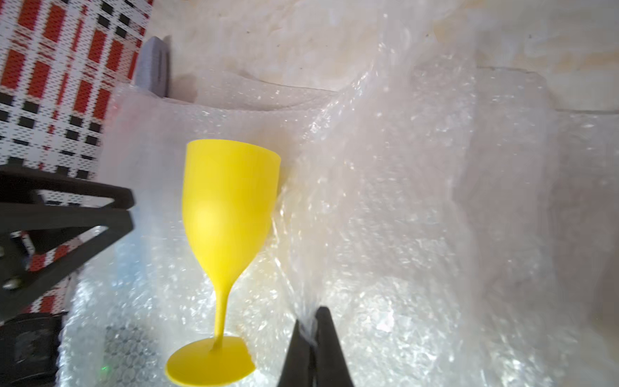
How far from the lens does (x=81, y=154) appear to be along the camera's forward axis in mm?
572

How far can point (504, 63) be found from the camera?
0.171 m

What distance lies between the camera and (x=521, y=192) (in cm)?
15.0

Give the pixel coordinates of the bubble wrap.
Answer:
(410, 206)

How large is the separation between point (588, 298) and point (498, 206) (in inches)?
2.40

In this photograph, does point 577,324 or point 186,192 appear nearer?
point 577,324

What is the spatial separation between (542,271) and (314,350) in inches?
6.05

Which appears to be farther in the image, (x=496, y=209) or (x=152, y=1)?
(x=152, y=1)

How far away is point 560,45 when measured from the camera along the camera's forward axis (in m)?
0.156

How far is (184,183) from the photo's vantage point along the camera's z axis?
201mm

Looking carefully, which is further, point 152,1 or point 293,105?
point 152,1

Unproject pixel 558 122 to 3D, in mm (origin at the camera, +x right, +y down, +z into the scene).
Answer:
(158, -42, 148)

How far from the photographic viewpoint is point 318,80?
10.33 inches

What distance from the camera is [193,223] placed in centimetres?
18.8

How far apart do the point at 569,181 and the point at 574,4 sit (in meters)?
0.113

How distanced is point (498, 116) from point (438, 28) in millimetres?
91

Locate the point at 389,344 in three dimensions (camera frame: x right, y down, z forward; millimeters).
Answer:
(54, 95, 159)

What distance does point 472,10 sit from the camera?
190 millimetres
